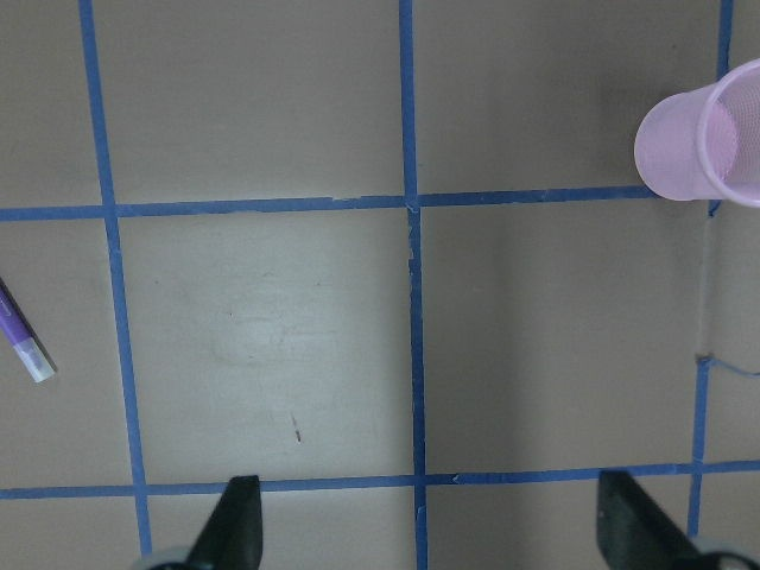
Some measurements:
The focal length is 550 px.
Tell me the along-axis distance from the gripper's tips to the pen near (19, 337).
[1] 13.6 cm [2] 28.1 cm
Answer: [2]
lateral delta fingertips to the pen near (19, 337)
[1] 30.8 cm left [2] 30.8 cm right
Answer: [1]
